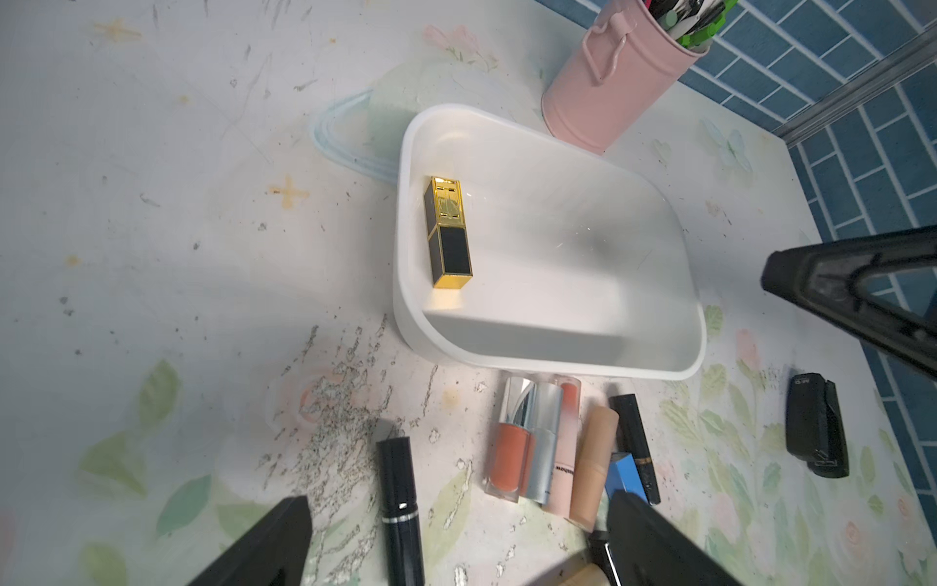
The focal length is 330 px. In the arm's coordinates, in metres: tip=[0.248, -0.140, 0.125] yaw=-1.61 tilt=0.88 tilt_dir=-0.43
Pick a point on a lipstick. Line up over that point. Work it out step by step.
Lipstick: pixel (398, 487)
Where the gripper would land: (380, 467)
Error right in the picture ~ 0.010 m
Error up in the picture ~ -0.010 m
Picture right, in the arm's axes = (cos(yaw), sin(yaw)) = (cos(-1.61), sin(-1.61)) = (-0.039, -0.999)
Picture up, in the arm's axes = (-sin(yaw), cos(yaw)) = (0.999, -0.039)
Move = error right * picture right + error up * picture up = 0.010 * (-0.039, -0.999) + (-0.010) * (0.999, -0.039) = (-0.010, -0.010) m
Target = tip + move = (0.248, -0.140) + (-0.010, -0.010) = (0.238, -0.150) m
Length of the move = sqrt((-0.010)**2 + (-0.010)**2) = 0.014 m
Lined up before moving (within 0.02 m)? 0.014 < 0.02, so yes
